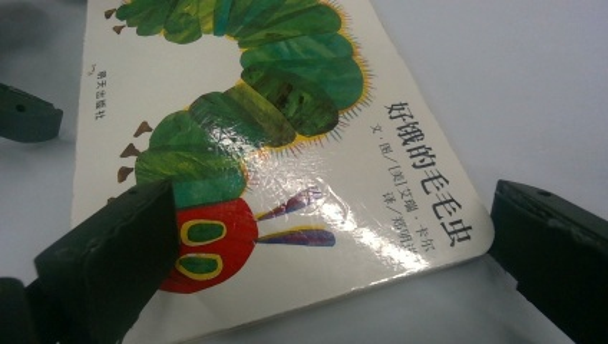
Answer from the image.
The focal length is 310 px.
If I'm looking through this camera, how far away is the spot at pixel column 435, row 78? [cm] 12.9 cm or so.
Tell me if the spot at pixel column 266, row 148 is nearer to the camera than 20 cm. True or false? True.
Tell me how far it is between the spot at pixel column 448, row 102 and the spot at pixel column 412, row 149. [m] approx 0.035 m
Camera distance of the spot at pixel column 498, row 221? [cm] That's 7.8 cm.
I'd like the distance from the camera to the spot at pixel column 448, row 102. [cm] Roughly 12.3 cm from the viewpoint.
